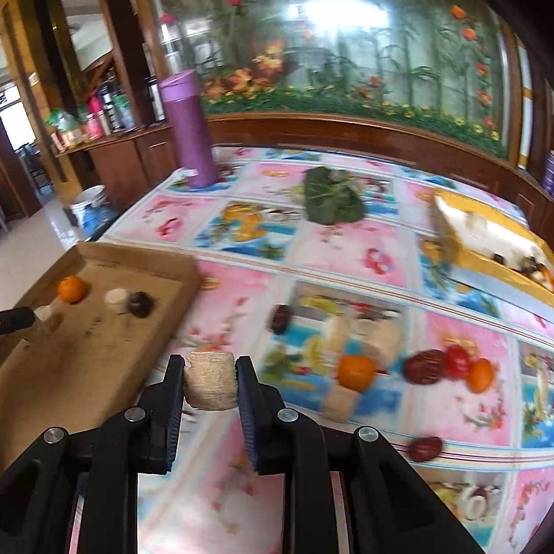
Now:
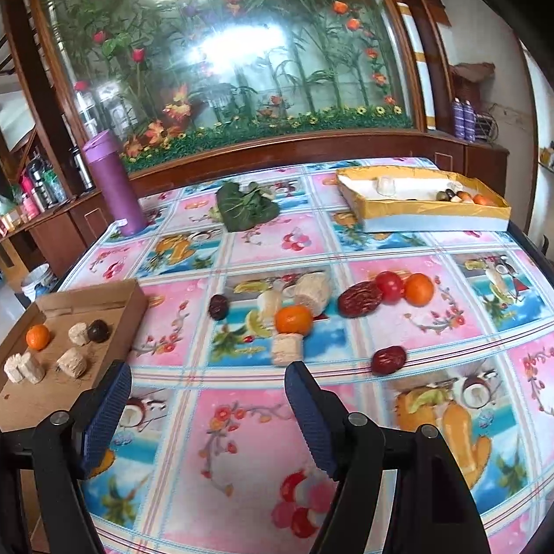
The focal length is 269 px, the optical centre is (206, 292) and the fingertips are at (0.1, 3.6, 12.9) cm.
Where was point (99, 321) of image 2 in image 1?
[143, 293]
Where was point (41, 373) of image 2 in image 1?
[67, 333]
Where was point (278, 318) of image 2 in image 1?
[344, 366]
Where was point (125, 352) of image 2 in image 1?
[166, 340]
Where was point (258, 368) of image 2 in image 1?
[303, 410]
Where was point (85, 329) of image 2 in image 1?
[125, 299]
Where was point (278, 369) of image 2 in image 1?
[323, 420]
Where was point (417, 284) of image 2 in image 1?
[481, 370]
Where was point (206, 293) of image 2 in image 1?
[269, 294]
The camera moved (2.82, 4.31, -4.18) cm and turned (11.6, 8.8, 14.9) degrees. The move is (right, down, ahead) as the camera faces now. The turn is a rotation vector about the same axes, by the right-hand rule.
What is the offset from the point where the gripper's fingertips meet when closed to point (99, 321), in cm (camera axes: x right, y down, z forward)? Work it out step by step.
In image 1: (143, 293)
Lens distortion: small
Corrected for the turn = (143, 293) rotated by (-11.6, -8.8, -14.9) degrees = (105, 373)
Disparity in y = 373 - 321 = 52 px
Pixels from centre = 373 - 292 = 81 px
Depth = (focal length × move down - pixels from centre × move ahead) / disparity = (269 × 4.31 - 81 × (-4.18)) / 52 = (1159.39 - (-338.58)) / 52 = 1497.97 / 52 = 28.8 cm
Right of the camera ≈ -12.3 cm
Down from the camera ≈ 3.3 cm
From the fingertips = (right, down, depth) - fingertips = (-12.3, 3.3, 28.8) - (0.1, 3.6, 12.9) = (-12.4, -0.3, 15.9) cm
Would the fingertips close on that exact spot? no
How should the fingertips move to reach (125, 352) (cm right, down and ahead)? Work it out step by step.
In image 1: (166, 340)
Lens distortion: small
Corrected for the turn = (166, 340) rotated by (-11.6, -8.8, -14.9) degrees = (142, 417)
Disparity in y = 417 - 352 = 65 px
Pixels from centre = 417 - 292 = 125 px
Depth = (focal length × move down - pixels from centre × move ahead) / disparity = (269 × 4.31 - 125 × (-4.18)) / 65 = (1159.39 - (-522.5)) / 65 = 1681.89 / 65 = 25.9 cm
Right of the camera ≈ -8.2 cm
Down from the camera ≈ 6.0 cm
From the fingertips = (right, down, depth) - fingertips = (-8.2, 6.0, 25.9) - (0.1, 3.6, 12.9) = (-8.3, 2.4, 13.0) cm
Would the fingertips close on that exact spot? no
